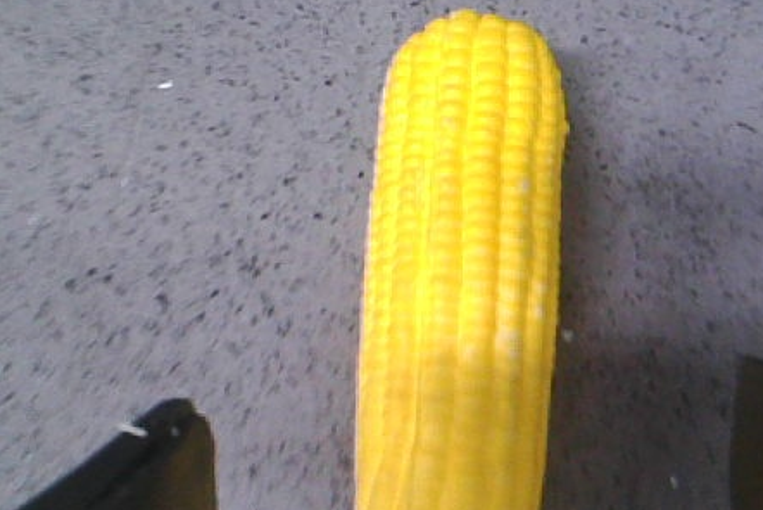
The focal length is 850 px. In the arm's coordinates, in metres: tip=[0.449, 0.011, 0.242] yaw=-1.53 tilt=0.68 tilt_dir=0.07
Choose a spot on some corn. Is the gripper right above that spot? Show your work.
Corn: pixel (461, 268)
Going straight down, the gripper lands at: (492, 474)
Error right in the picture: about -0.005 m
Error up in the picture: about 0.046 m
Picture right, in the arm's axes = (cos(yaw), sin(yaw)) = (cos(-1.53), sin(-1.53)) = (0.041, -0.999)
Picture up, in the arm's axes = (-sin(yaw), cos(yaw)) = (0.999, 0.041)
Move = error right * picture right + error up * picture up = -0.005 * (0.041, -0.999) + 0.046 * (0.999, 0.041) = (0.046, 0.007) m
Goal = tip + move = (0.449, 0.011) + (0.046, 0.007) = (0.495, 0.018) m
Length of the move = sqrt(0.046^2 + 0.007^2) = 0.047 m
Lined up (within 0.02 m)? 0.047 >= 0.02, so no
